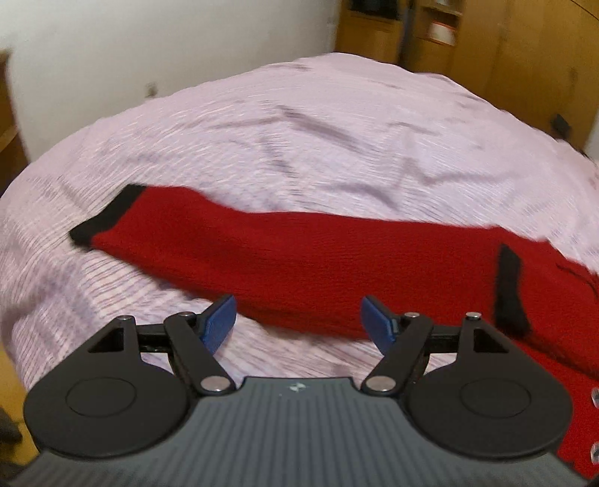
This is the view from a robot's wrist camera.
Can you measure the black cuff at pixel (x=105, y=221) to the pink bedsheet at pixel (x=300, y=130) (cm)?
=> About 31.1 centimeters.
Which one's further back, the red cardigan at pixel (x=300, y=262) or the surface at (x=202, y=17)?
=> Probably the surface at (x=202, y=17).
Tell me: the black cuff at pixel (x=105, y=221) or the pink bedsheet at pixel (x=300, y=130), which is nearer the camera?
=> The black cuff is the nearer one.
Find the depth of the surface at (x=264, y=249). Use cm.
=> Its depth is about 23.7 centimeters.
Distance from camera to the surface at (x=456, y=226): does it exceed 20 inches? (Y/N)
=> N.
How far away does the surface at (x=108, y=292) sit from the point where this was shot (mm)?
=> It's about 189 millimeters away.
